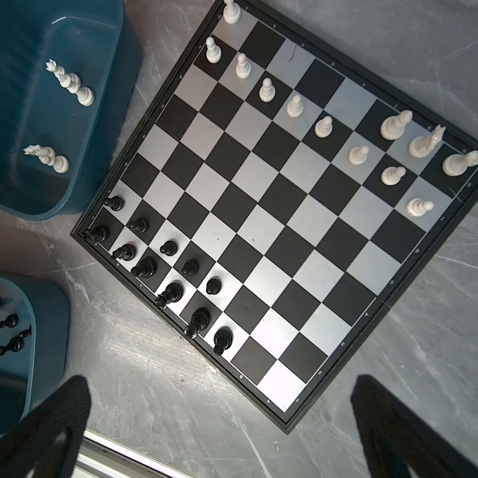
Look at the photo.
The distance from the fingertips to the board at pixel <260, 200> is 8.2 inches.
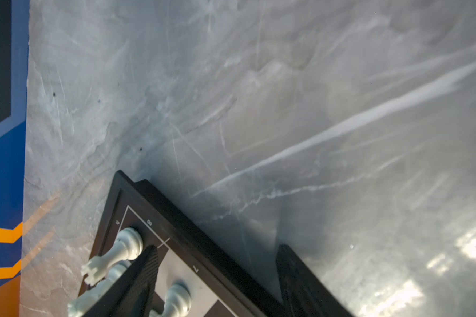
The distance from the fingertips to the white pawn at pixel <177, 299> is 1.5 inches.
